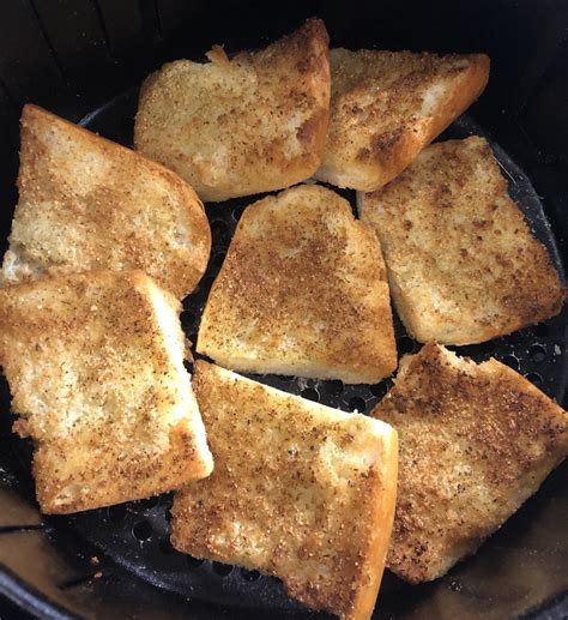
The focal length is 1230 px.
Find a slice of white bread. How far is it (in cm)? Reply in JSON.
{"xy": [291, 493], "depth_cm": 41.9}
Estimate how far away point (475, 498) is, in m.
0.427
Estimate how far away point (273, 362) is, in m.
0.444
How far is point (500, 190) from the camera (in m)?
0.467
